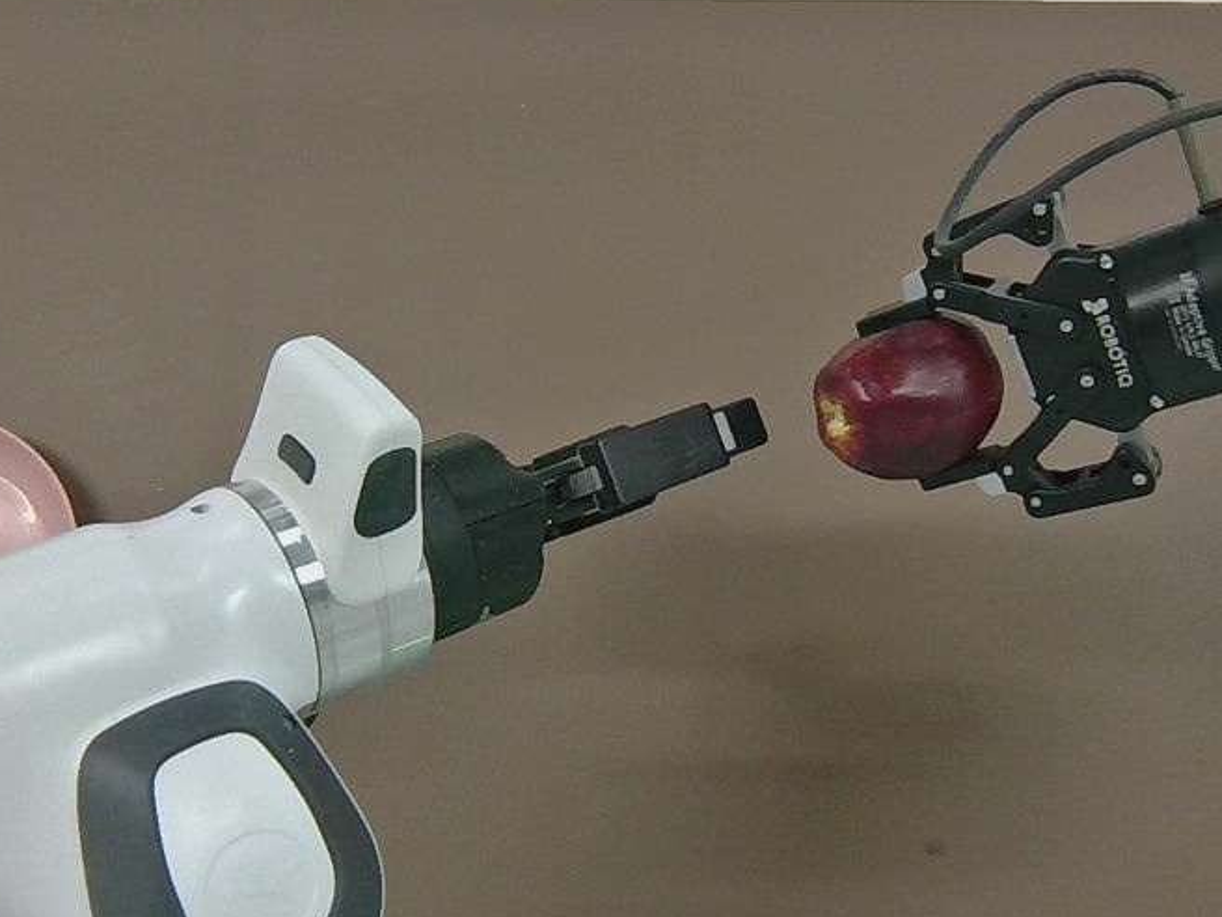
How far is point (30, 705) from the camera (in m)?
0.382
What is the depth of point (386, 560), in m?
0.452
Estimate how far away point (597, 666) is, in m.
0.861
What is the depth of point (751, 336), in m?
0.899
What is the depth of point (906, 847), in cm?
85.0
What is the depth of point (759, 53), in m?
0.929
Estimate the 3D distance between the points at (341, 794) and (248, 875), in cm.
3.9
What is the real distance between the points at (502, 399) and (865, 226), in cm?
28.6
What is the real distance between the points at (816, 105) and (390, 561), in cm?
59.3
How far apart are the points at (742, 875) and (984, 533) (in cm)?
28.3
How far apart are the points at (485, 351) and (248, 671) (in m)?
0.491
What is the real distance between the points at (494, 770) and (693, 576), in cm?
18.6
